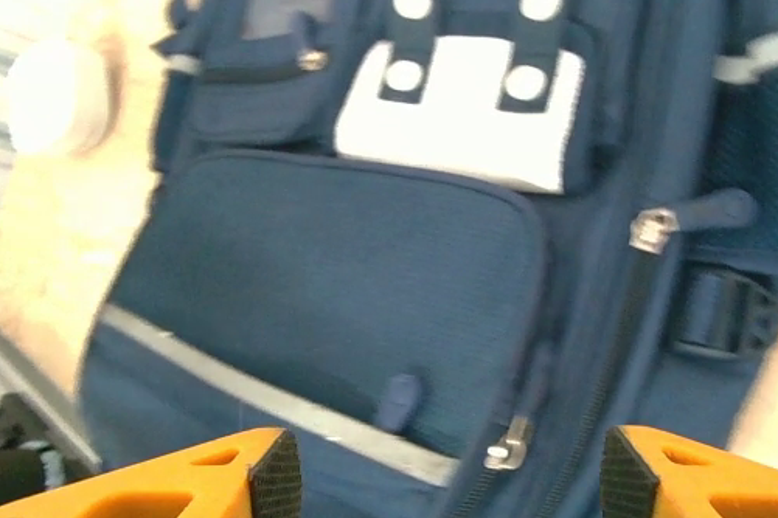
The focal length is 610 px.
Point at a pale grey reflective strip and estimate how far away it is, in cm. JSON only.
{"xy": [249, 386], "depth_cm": 24.2}
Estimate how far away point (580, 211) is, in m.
0.223
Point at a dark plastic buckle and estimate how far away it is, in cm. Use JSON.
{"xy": [730, 307], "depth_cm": 20.9}
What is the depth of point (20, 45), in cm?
63.2
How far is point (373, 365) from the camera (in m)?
0.219
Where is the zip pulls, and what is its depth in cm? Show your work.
Location: (500, 448)
Edge pixels: (497, 470), (550, 366)
Span in pixels = √((550 - 497)² + (470 - 366)²) = 117 px
Real span ≈ 3.8 cm
Distance = focal length × real span / span in pixels = 610 × 3.8 / 117 = 19.8 cm
